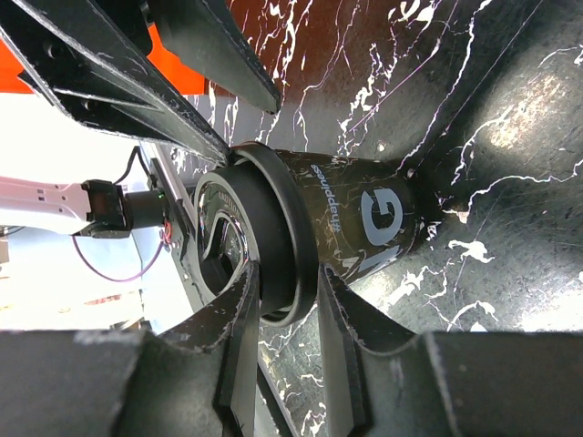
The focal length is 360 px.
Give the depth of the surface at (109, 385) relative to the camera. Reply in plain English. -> The z-distance from the camera to the surface at (109, 385) is 1.2 in.
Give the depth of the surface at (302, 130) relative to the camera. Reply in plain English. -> The z-distance from the camera to the surface at (302, 130) is 11.2 in.
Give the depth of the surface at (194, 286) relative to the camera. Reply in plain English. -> The z-distance from the camera to the surface at (194, 286) is 22.1 in.
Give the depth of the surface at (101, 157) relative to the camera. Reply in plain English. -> The z-distance from the camera to the surface at (101, 157) is 33.5 in.
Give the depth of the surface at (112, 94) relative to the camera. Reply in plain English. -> The z-distance from the camera to the surface at (112, 94) is 5.9 in.
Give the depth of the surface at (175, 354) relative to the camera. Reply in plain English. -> The z-distance from the camera to the surface at (175, 354) is 1.6 in.
